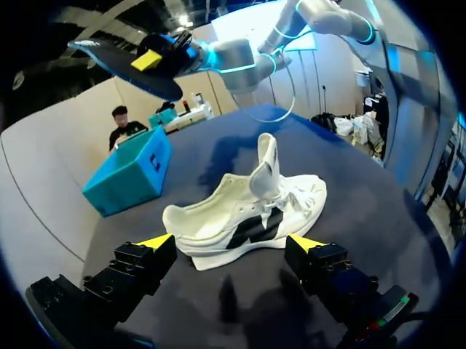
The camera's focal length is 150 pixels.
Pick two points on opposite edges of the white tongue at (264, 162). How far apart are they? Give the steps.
True size: about 8.2 cm
Opposite edges: (263, 199), (266, 133)
Apparent size = sqrt((266 - 263)^2 + (199 - 133)^2) = 66 px
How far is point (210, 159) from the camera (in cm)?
53.4
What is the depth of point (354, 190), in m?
0.266
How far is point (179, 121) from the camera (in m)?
1.658
